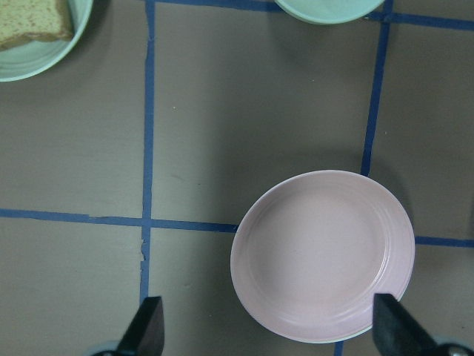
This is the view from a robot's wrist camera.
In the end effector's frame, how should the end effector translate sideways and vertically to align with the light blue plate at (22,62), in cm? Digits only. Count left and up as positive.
[24.3, 15.9]

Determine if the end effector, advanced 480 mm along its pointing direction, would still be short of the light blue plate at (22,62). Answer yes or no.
no

